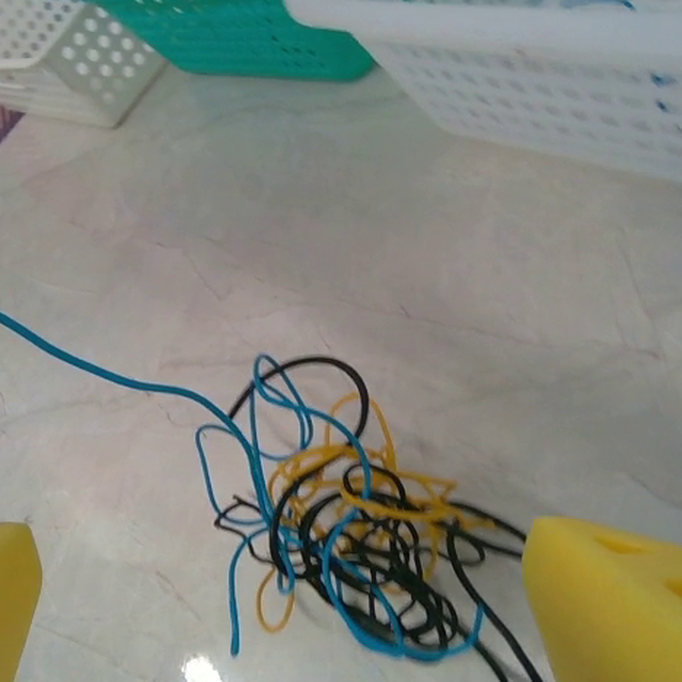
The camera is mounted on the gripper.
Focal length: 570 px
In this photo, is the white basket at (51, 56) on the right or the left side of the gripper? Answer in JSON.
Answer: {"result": "left"}
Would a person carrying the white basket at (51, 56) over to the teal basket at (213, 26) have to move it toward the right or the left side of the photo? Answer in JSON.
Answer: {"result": "right"}
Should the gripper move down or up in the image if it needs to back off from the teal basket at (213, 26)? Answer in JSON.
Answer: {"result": "down"}
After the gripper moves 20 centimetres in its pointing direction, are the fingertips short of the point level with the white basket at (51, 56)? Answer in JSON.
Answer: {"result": true}
